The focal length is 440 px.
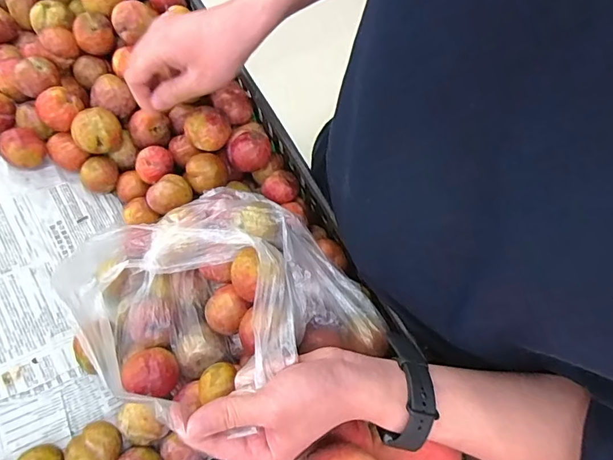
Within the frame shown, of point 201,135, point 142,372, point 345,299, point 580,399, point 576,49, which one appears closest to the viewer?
point 576,49

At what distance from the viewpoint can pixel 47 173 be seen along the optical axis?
49.4 cm

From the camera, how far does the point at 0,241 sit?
0.444m

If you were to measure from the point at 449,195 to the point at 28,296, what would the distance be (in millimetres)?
403

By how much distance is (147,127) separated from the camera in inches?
19.05

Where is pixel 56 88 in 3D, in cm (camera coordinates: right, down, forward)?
(-26.1, -14.8, 46.2)

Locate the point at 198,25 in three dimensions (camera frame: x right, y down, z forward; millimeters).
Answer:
(-89, -169, 365)

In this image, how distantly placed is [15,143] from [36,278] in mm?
142

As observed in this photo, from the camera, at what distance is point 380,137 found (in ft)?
0.966

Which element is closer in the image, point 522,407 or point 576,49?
point 576,49

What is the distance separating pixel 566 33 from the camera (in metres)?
0.177

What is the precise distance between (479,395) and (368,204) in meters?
0.166

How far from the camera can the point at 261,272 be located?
33.8cm

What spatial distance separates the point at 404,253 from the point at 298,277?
3.82 inches

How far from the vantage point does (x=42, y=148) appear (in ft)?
1.554

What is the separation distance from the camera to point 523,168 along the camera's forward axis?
0.211 metres

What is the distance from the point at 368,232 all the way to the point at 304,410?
0.137 m

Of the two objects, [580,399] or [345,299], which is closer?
[580,399]

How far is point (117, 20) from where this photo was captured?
18.96 inches

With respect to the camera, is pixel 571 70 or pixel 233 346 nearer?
pixel 571 70

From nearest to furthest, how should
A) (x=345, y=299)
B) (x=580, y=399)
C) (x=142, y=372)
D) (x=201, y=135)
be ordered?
(x=580, y=399) < (x=142, y=372) < (x=345, y=299) < (x=201, y=135)

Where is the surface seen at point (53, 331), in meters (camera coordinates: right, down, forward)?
(-0.243, 0.097, 0.424)

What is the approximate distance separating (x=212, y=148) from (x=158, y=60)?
11.2 centimetres
